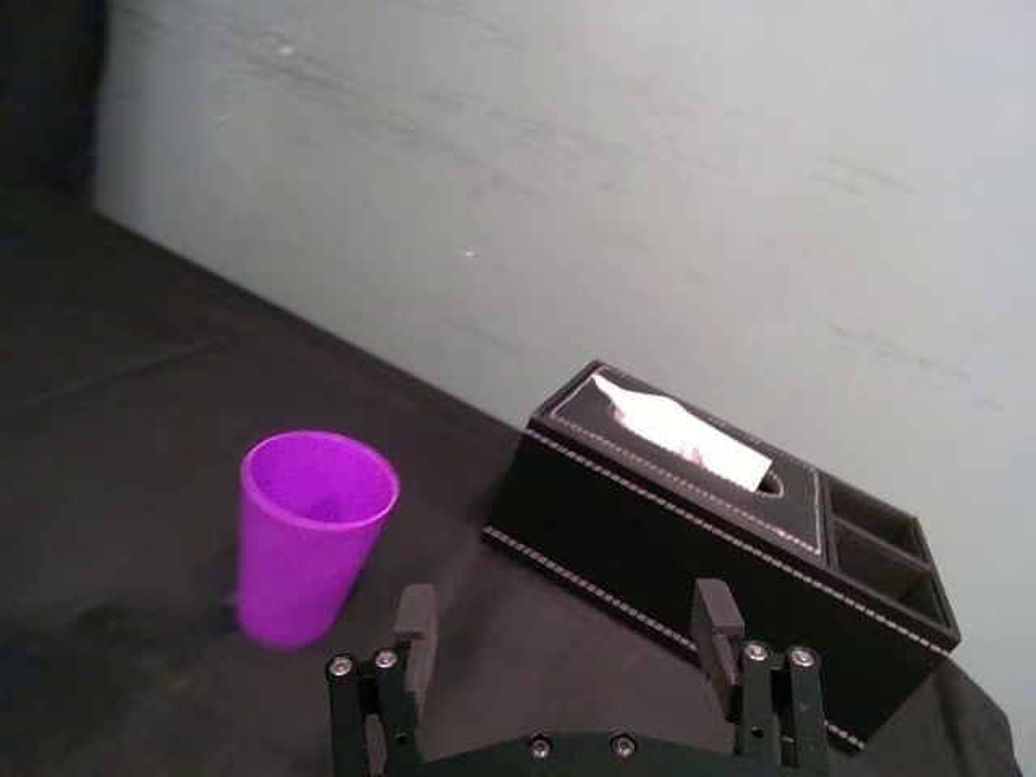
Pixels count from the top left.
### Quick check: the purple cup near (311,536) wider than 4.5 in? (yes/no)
no

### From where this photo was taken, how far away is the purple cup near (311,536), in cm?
about 24.4 cm

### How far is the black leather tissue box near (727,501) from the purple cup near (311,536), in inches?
about 8.5 in

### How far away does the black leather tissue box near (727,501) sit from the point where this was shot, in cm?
about 34.3 cm

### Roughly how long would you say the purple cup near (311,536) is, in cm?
about 9.4 cm

